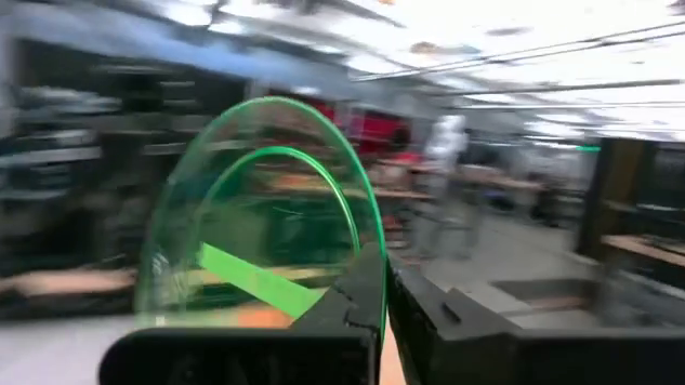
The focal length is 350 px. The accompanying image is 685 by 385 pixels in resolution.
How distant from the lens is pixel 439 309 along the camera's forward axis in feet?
0.212

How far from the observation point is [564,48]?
3.661m

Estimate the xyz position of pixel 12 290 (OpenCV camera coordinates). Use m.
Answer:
(-0.491, 0.146, 0.517)

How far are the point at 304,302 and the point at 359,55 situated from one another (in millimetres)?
4805

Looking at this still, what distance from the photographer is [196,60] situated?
4096 mm

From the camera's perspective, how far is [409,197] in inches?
141.08

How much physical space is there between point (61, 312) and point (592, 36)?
4.491 meters

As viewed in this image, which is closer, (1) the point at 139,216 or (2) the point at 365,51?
(1) the point at 139,216

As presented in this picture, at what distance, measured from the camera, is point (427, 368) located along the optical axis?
0.065 metres

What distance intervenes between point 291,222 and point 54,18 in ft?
16.146

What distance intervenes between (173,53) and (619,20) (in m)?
4.587

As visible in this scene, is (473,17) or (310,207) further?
(473,17)

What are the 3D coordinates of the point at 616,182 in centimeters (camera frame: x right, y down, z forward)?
(230.0, -8.6, 289.3)

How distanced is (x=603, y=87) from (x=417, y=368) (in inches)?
198.86

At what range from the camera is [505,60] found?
4.083 metres

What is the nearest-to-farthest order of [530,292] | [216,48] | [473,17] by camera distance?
1. [530,292]
2. [473,17]
3. [216,48]

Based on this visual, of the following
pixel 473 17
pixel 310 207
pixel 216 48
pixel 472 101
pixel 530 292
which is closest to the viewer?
pixel 310 207

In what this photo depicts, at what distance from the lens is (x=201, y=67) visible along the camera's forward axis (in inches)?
162.20

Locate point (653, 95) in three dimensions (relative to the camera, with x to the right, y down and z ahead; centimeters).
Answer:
(340.2, -106.1, 377.7)

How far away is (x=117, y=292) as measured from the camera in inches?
23.85

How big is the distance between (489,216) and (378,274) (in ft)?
16.656

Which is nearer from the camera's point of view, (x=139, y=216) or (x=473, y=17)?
(x=139, y=216)

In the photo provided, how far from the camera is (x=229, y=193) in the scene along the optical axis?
16.9cm
